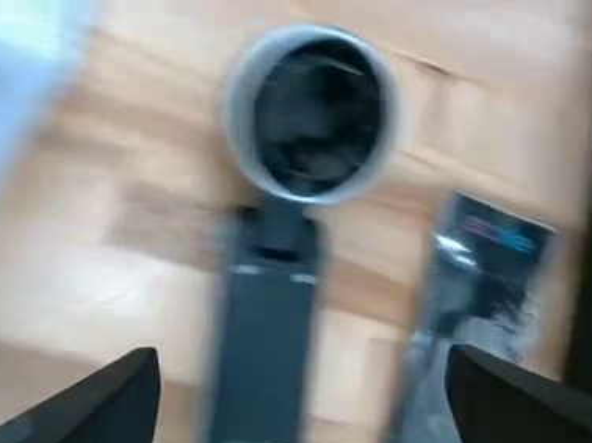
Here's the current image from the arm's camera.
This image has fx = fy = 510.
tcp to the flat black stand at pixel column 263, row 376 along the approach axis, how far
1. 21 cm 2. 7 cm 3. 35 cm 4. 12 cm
2.
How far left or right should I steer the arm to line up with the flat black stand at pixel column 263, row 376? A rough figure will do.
1 cm left
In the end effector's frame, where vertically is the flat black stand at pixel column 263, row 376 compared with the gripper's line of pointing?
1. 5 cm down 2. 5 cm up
1.
